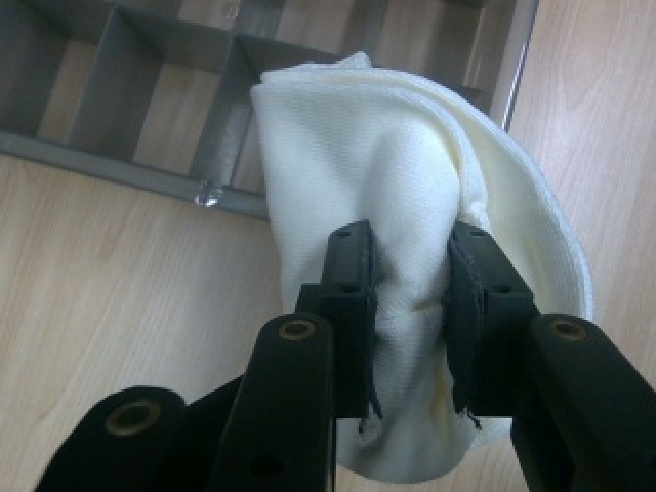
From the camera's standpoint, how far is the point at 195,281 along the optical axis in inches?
9.85

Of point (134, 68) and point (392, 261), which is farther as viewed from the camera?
point (134, 68)

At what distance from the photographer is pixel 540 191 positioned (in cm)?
10.2

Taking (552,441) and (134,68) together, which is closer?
(552,441)

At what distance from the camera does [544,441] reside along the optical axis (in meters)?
0.065

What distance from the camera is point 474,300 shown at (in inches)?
3.08

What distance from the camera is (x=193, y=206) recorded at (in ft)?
0.835

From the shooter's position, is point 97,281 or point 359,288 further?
point 97,281

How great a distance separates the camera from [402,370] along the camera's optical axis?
0.096 metres

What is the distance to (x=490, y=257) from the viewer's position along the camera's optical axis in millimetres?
88

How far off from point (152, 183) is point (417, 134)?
113 millimetres

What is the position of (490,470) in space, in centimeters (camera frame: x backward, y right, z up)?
(-22.4, 8.5, -11.7)

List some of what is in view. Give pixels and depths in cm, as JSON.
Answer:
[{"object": "cloth", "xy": [413, 206], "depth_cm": 9.6}]

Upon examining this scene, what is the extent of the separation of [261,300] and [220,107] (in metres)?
0.101

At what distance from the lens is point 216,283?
249mm

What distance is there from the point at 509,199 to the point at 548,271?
0.81 inches

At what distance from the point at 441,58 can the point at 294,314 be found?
0.217m

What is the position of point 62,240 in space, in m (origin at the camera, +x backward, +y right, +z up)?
(-0.260, -0.148, 0.003)
